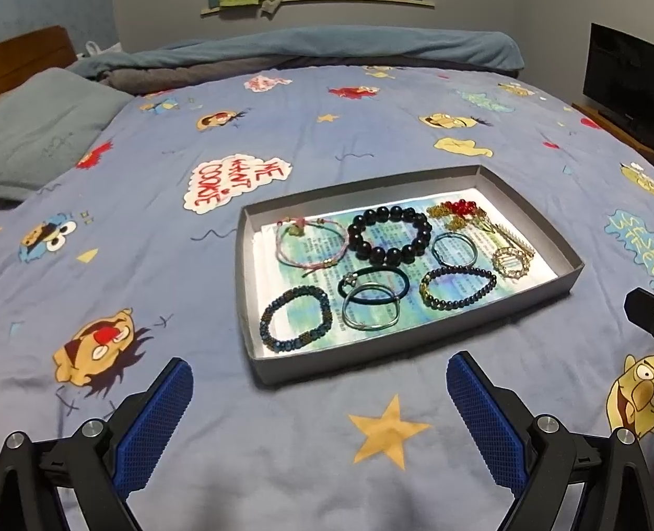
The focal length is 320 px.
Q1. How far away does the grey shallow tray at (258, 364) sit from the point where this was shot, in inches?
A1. Approx. 7.7 inches

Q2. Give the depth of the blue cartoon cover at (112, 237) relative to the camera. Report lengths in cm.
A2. Approx. 34.7 centimetres

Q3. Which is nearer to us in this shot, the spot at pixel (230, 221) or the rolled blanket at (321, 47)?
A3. The spot at pixel (230, 221)

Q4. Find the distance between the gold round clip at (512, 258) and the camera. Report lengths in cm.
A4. Approx. 28.3 centimetres

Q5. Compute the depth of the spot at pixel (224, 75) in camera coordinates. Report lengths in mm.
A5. Approx. 952 millimetres

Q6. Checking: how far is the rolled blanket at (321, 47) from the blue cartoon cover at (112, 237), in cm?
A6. Approx. 101.0 centimetres

